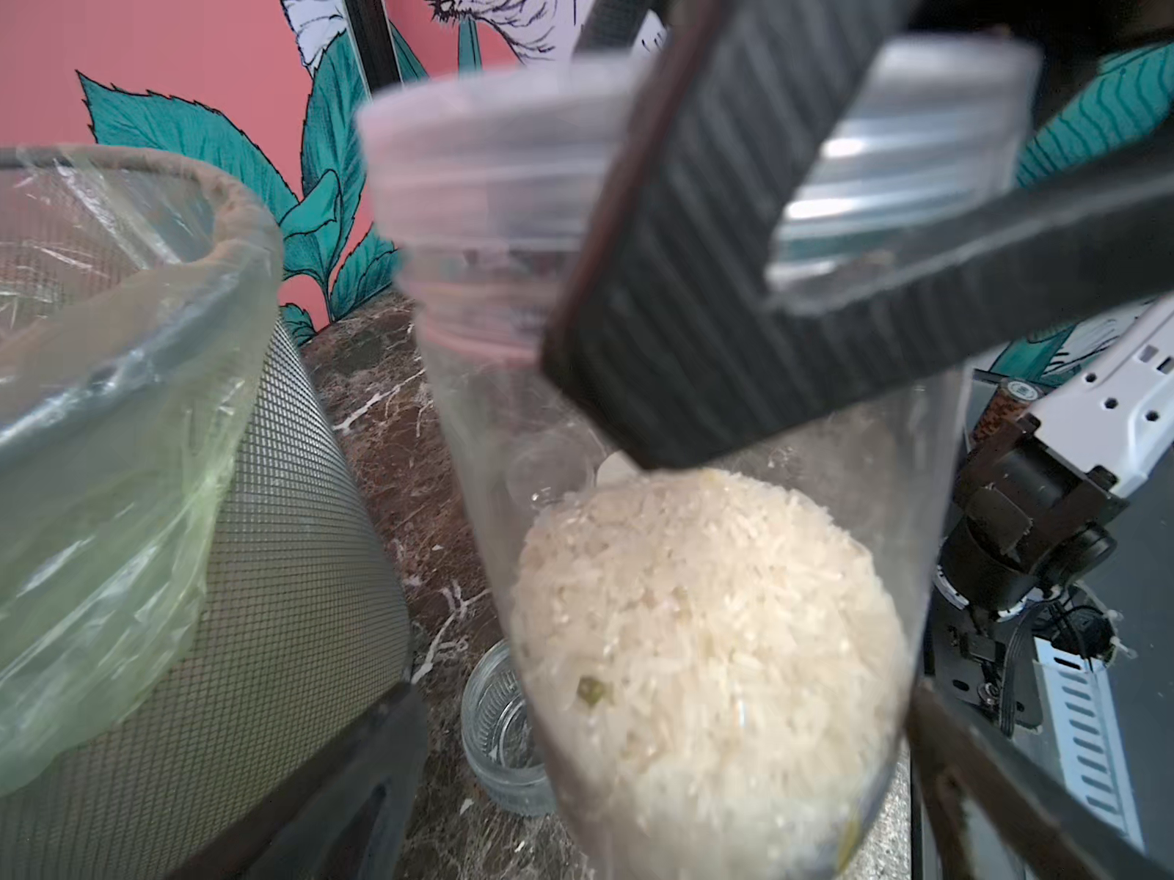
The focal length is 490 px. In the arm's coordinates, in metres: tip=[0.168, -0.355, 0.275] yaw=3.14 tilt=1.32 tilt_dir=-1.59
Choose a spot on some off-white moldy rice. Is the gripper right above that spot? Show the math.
Off-white moldy rice: at (700, 632)
Spot straight below the gripper: (661, 705)
Gap right in the image ≈ 0.006 m
Gap up in the image ≈ 0.003 m
Image right, in the arm's axes = (cos(yaw), sin(yaw)) = (cos(3.14), sin(3.14)) = (-1.000, 0.002)
Image up, in the arm's axes = (-sin(yaw), cos(yaw)) = (-0.002, -1.000)
Move = gap right * image right + gap up * image up = 0.006 * (-1.000, 0.002) + 0.003 * (-0.002, -1.000) = (-0.006, -0.003) m
Goal = tip + move = (0.168, -0.355) + (-0.006, -0.003) = (0.162, -0.358) m
Length of the move = sqrt((-0.006)^2 + (-0.003)^2) = 0.007 m
Lined up (within 0.02 m)? 0.007 < 0.02, so yes
